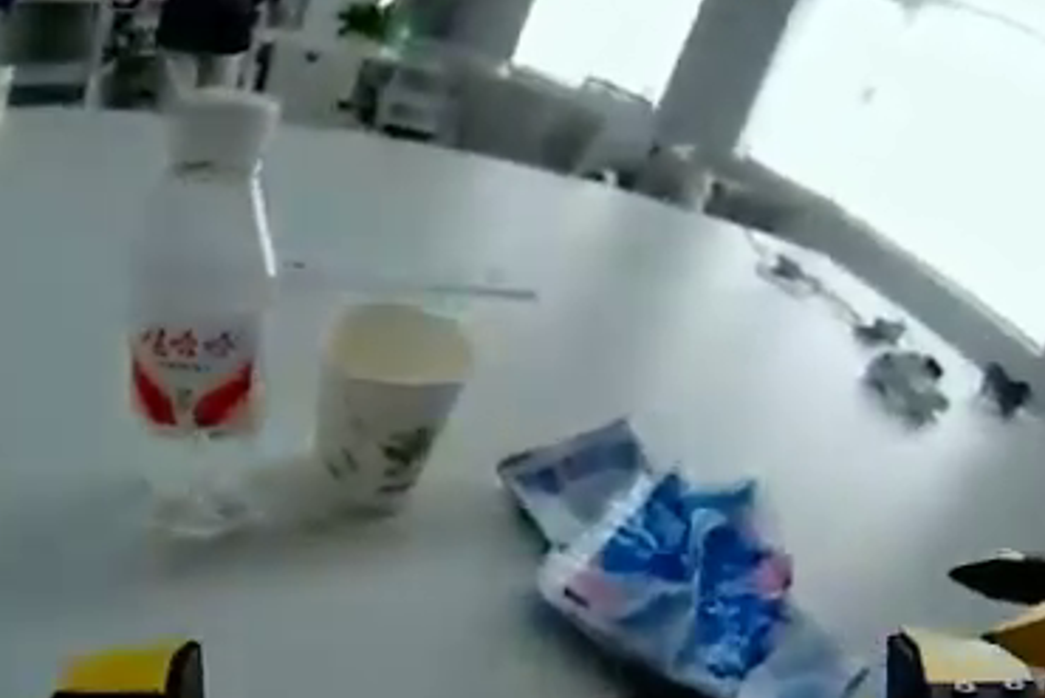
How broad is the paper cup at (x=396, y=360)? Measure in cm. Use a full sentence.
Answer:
The paper cup at (x=396, y=360) is approximately 5.5 cm in width.
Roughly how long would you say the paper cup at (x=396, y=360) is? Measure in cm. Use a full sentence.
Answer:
The actual length of the paper cup at (x=396, y=360) is close to 9.7 cm.
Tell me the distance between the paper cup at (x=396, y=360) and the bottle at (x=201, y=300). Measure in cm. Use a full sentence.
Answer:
Going straight from the paper cup at (x=396, y=360) to the bottle at (x=201, y=300) covers 12.0 cm.
